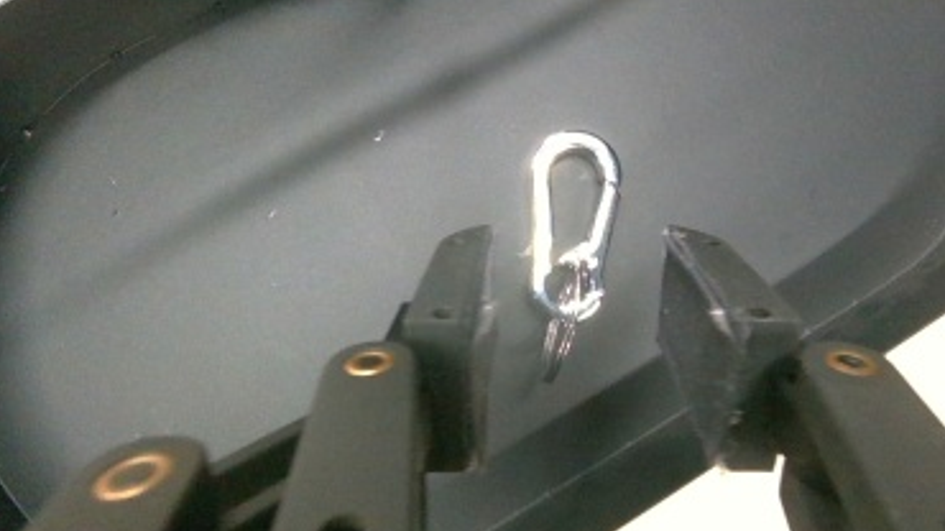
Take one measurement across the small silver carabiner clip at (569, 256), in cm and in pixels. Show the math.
Actual span: about 1.8 cm
Edge pixels: (535, 256), (604, 256)
Span in pixels = 604 - 535 = 69 px
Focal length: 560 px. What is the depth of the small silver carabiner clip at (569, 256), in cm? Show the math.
Distance = focal length * actual span / span in pixels = 560 * 1.8 / 69 = 14.6 cm
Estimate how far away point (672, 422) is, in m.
0.14
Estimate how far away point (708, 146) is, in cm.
15.3
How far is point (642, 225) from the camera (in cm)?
14.9
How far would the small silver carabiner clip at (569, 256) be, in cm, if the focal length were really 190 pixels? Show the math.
Distance = focal length * actual span / span in pixels = 190 * 1.8 / 69 = 5.0 cm
